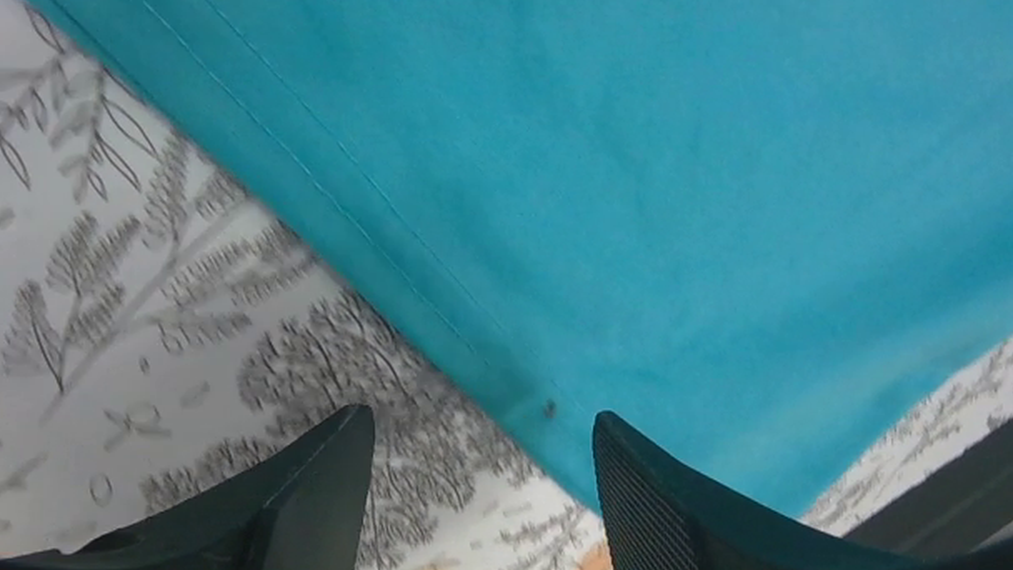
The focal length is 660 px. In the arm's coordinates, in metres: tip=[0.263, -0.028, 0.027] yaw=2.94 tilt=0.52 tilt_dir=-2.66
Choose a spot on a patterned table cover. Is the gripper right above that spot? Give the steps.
Patterned table cover: at (157, 334)
Where the gripper would land: (455, 392)
Gap right in the image ≈ -0.060 m
Gap up in the image ≈ 0.030 m
Image right, in the arm's axes = (cos(yaw), sin(yaw)) = (cos(2.94), sin(2.94)) = (-0.980, 0.200)
Image up, in the arm's axes = (-sin(yaw), cos(yaw)) = (-0.200, -0.980)
Move = gap right × image right + gap up × image up = -0.060 × (-0.980, 0.200) + 0.030 × (-0.200, -0.980) = (0.053, -0.041) m
Goal = tip + move = (0.263, -0.028) + (0.053, -0.041) = (0.316, -0.069) m
Distance to move = √(0.053² + (-0.041)²) = 0.067 m
Lined up (within 0.02 m)? 0.067 ≥ 0.02, so no
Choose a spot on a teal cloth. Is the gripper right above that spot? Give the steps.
Teal cloth: at (698, 189)
Where the gripper would land: (455, 392)
Gap right in the image ≈ 0.064 m
Gap up in the image ≈ 0.043 m
Image right, in the arm's axes = (cos(yaw), sin(yaw)) = (cos(2.94), sin(2.94)) = (-0.980, 0.200)
Image up, in the arm's axes = (-sin(yaw), cos(yaw)) = (-0.200, -0.980)
Move = gap right × image right + gap up × image up = 0.064 × (-0.980, 0.200) + 0.043 × (-0.200, -0.980) = (-0.071, -0.029) m
Goal = tip + move = (0.263, -0.028) + (-0.071, -0.029) = (0.192, -0.057) m
Distance to move = √((-0.071)² + (-0.029)²) = 0.077 m
Lined up (within 0.02 m)? 0.077 ≥ 0.02, so no
